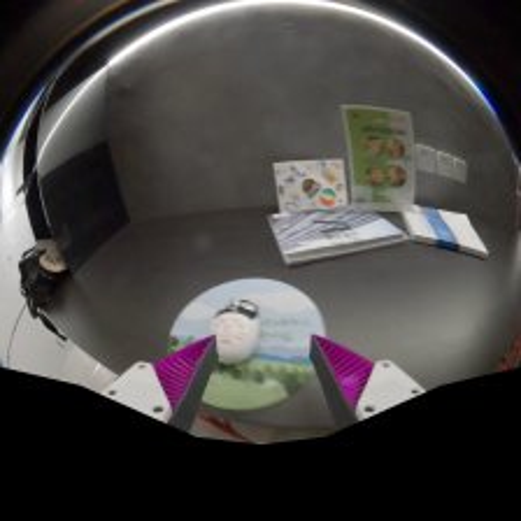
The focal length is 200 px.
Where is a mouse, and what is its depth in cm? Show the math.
Position in the image: (238, 333)
Edge pixels: (212, 332), (259, 332)
Size in pixels = 259 - 212 = 47 px
Physical size ~ 5.6 cm
Distance = focal length * physical size / size in pixels = 200 * 5.6 / 47 = 23.8 cm
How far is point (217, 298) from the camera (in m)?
0.33
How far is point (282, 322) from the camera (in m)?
0.27
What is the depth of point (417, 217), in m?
0.43
